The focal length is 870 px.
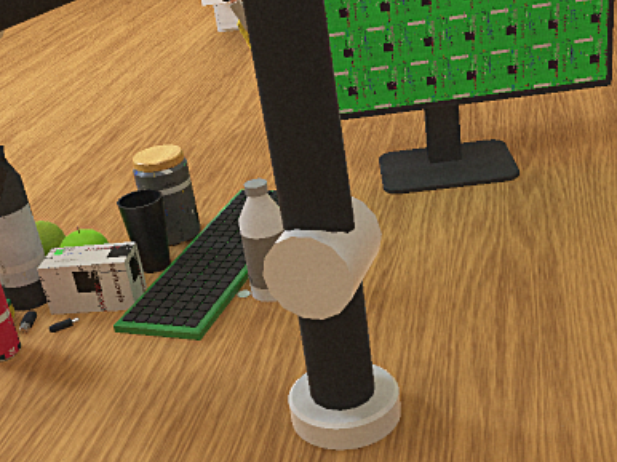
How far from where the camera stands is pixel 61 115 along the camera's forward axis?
2116 millimetres

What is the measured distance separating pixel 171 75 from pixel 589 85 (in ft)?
3.924

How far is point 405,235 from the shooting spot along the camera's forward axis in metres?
1.304

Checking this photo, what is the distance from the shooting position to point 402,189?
1.433m

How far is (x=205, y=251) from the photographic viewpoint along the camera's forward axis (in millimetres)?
1305

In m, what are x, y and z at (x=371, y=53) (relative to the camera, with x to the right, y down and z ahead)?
(0.100, -0.283, 1.417)

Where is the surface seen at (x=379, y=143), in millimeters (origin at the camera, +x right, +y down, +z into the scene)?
(133, -164, 1657)

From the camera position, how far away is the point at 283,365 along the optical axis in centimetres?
104.2

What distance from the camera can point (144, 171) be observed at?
132.3cm

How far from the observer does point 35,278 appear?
1.238 m

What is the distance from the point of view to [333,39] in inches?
55.40

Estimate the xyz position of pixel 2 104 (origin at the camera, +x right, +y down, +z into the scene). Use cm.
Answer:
(-81.0, -33.5, 228.7)

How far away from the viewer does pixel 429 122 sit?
147.7 centimetres

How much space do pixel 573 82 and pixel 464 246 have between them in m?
0.379
